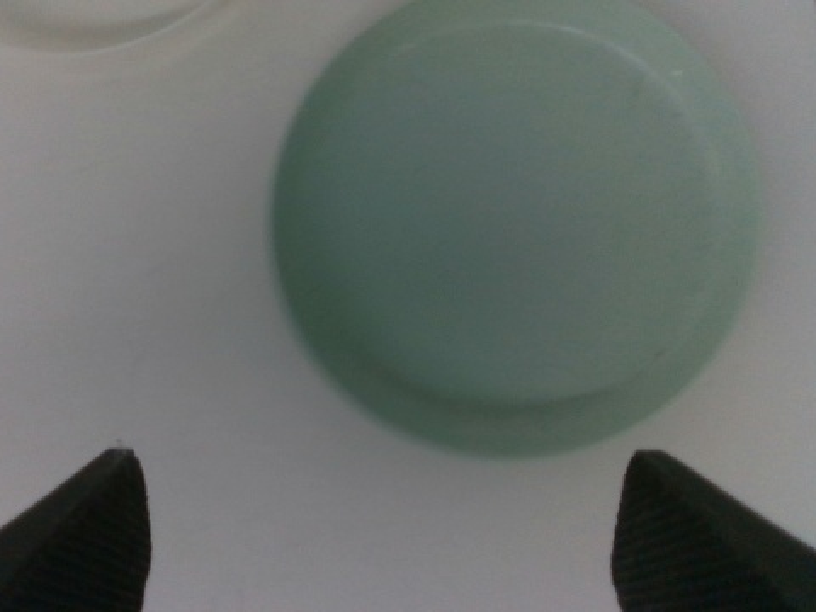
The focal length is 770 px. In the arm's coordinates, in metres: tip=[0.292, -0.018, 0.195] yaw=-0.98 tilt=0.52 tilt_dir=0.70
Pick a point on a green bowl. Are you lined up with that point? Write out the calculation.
Green bowl: pixel (515, 213)
Where the gripper would land: (385, 473)
Gap right in the picture ≈ 0.052 m
Gap up in the picture ≈ 0.100 m
Picture right, in the arm's axes = (cos(yaw), sin(yaw)) = (cos(-0.98), sin(-0.98)) = (0.557, -0.830)
Picture up, in the arm's axes = (-sin(yaw), cos(yaw)) = (0.830, 0.557)
Move = gap right × picture right + gap up × picture up = 0.052 × (0.557, -0.830) + 0.100 × (0.830, 0.557) = (0.112, 0.013) m
Target = tip + move = (0.292, -0.018) + (0.112, 0.013) = (0.404, -0.005) m
Distance to move = √(0.112² + 0.013²) = 0.113 m
Lined up (within 0.02 m)? 0.113 ≥ 0.02, so no
